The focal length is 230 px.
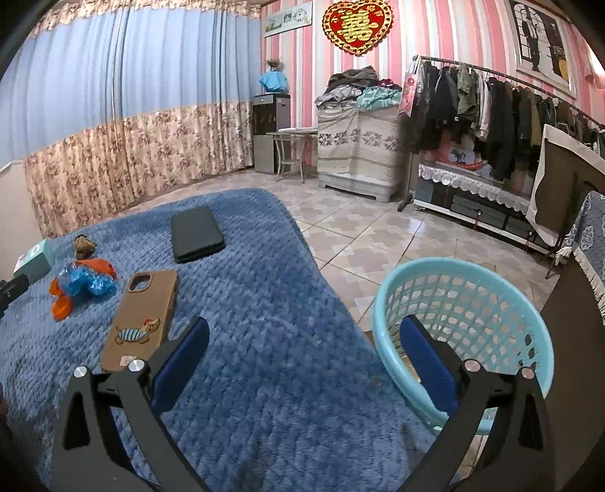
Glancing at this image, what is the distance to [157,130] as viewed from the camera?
1873 mm

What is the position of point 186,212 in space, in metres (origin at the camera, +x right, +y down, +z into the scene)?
(-0.223, -0.069, 0.401)

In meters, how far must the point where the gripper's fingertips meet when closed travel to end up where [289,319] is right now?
0.094

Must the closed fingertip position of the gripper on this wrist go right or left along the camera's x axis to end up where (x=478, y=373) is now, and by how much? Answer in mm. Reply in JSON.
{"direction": "right", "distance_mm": 59}

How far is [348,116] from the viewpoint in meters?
1.728

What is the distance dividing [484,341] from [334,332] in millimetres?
273

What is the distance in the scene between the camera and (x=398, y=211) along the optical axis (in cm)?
177.4

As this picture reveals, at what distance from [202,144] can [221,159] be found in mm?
345

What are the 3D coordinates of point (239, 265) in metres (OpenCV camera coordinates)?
(-0.081, 0.021, 0.285)

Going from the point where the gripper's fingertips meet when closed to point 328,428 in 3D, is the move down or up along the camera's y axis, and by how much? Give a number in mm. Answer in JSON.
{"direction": "down", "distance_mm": 90}

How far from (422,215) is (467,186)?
46.7 cm

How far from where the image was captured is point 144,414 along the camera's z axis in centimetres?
3.9

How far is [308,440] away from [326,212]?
1.645 m

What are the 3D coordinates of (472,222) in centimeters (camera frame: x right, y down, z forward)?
(136.7, -20.9, 151.7)

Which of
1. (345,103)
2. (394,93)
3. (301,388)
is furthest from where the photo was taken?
(345,103)

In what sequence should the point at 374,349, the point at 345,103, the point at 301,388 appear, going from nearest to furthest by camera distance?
the point at 301,388 < the point at 374,349 < the point at 345,103

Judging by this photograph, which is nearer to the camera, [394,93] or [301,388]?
[301,388]

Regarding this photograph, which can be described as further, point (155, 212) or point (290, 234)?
point (155, 212)

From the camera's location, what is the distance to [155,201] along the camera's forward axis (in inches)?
81.44

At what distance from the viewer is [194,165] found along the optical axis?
7.936 ft

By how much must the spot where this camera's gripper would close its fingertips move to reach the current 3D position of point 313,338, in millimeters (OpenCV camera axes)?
(8, 44, 70)

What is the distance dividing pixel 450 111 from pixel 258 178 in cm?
209.9

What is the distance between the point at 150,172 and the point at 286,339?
260.2 centimetres

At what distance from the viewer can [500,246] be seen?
1.314 metres

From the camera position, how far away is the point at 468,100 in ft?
3.476

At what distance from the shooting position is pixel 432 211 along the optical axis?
5.908 feet
